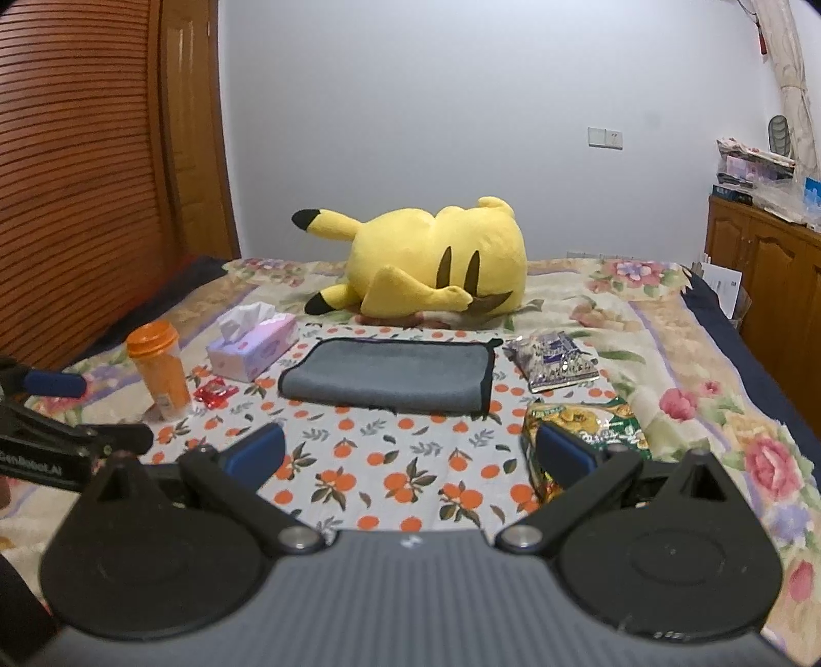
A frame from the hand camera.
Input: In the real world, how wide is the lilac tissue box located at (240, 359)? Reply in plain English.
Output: Width-wise, the lilac tissue box located at (240, 359) comes in at 7.1 cm.
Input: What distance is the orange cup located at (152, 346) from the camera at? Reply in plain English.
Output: The orange cup located at (152, 346) sits 42.5 cm from the camera.
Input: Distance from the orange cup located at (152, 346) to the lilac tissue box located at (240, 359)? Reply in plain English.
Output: In the real scene, the lilac tissue box located at (240, 359) and the orange cup located at (152, 346) are separated by 15.3 cm, point to point.
